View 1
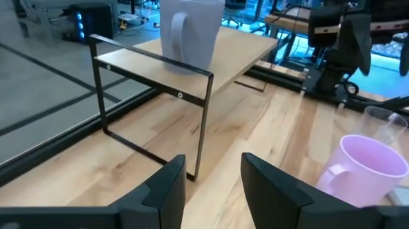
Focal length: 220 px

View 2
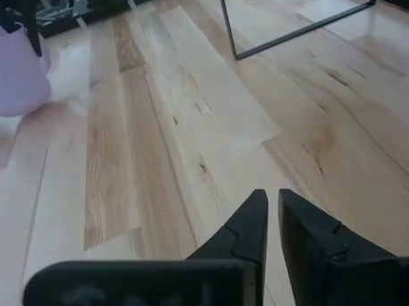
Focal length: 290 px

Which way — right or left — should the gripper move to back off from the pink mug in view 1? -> left
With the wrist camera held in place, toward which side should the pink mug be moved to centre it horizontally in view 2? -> right
